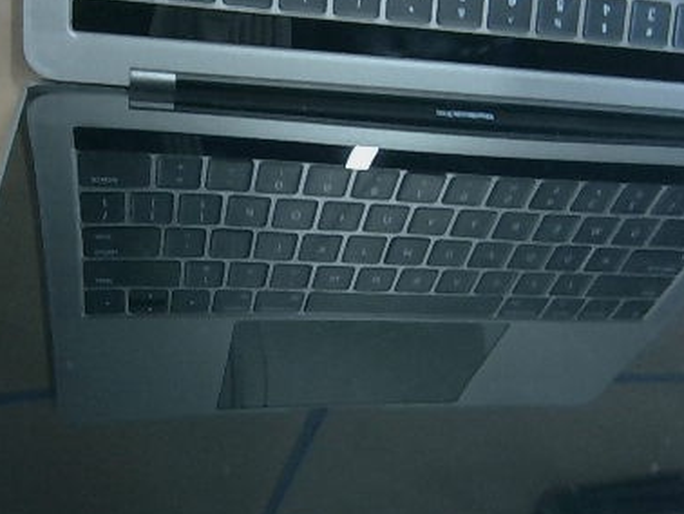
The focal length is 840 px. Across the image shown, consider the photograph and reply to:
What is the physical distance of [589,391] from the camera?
0.16m

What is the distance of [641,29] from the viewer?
321 mm

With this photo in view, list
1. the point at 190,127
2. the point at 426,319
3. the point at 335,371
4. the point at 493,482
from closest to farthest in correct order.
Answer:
the point at 493,482 → the point at 335,371 → the point at 426,319 → the point at 190,127

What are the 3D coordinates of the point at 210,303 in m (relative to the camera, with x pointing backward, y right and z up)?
(-0.165, -0.026, -0.009)

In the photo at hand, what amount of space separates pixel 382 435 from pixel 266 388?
0.02 meters

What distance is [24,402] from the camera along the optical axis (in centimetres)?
12.8

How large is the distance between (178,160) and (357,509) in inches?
5.53

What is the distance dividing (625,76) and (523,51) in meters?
0.04

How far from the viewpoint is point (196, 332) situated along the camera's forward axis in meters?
0.15

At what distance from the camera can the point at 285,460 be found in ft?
0.41

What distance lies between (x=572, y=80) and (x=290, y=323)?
197 mm

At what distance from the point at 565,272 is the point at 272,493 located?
111 mm

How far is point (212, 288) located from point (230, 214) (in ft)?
0.13

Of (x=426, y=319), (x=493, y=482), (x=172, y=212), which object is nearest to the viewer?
(x=493, y=482)

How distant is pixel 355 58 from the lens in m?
0.29

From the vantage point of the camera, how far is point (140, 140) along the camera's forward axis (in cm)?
24.5

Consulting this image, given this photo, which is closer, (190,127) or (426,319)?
(426,319)

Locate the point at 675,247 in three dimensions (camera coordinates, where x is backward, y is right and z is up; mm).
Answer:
(-231, 89, 3)

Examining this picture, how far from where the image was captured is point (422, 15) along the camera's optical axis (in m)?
0.30

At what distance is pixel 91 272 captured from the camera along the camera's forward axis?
16.9 centimetres

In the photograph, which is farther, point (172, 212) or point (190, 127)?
point (190, 127)

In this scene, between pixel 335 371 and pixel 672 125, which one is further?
pixel 672 125

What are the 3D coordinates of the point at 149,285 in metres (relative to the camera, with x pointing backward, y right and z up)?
(-0.168, -0.039, -0.006)
